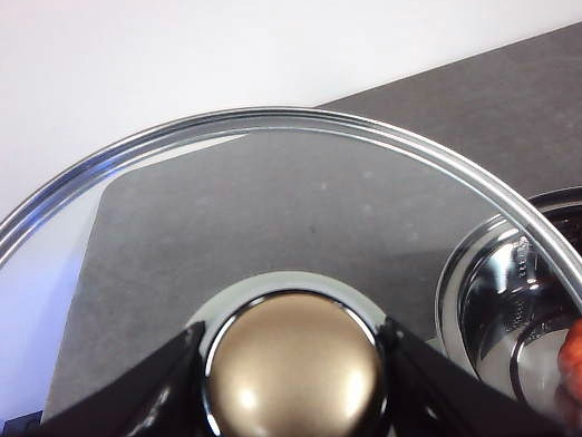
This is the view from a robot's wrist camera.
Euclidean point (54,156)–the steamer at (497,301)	28 inches
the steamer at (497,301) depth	17 inches
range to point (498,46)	33 inches
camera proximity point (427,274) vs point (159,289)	point (427,274)
